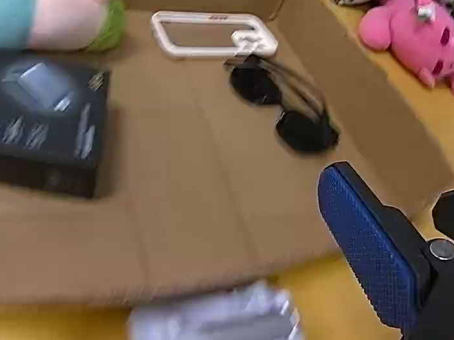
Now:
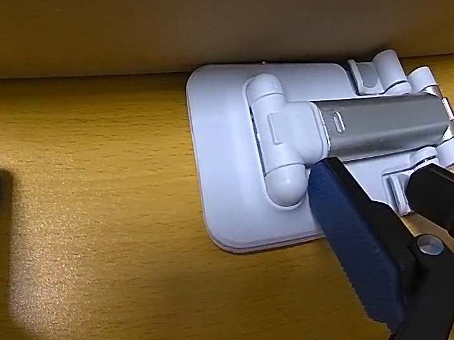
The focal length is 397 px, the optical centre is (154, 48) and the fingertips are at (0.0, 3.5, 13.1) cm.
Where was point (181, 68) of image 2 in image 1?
[123, 307]
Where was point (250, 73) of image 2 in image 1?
[165, 311]
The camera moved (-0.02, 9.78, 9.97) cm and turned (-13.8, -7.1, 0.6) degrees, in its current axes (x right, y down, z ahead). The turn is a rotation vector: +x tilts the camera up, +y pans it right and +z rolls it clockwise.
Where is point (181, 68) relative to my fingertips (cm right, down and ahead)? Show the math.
In image 1: (123, 307)
Lens distortion: too large to triangulate
Depth by eye ~ 13.7 cm
Right of the camera = (x - centre x) * depth / focal length = (181 - 154) * 13.7 / 397 = 0.9 cm
Down from the camera = (y - centre y) * depth / focal length = (68 - 48) * 13.7 / 397 = 0.7 cm
Offset = (right, down, depth) - fingertips = (0.9, 0.7, 13.7) - (0.0, 3.5, 13.1) = (0.9, -2.8, 0.6) cm
Would the fingertips close on that exact spot? no
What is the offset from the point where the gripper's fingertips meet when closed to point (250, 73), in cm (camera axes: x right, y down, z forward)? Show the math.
In image 1: (165, 311)
Lens distortion: too large to triangulate
Depth by eye ~ 13.1 cm
Right of the camera = (x - centre x) * depth / focal length = (250 - 154) * 13.1 / 397 = 3.2 cm
Down from the camera = (y - centre y) * depth / focal length = (73 - 48) * 13.1 / 397 = 0.8 cm
Offset = (right, down, depth) - fingertips = (3.2, 0.8, 13.1) - (0.0, 3.5, 13.1) = (3.2, -2.7, 0.0) cm
Would the fingertips close on that exact spot? no
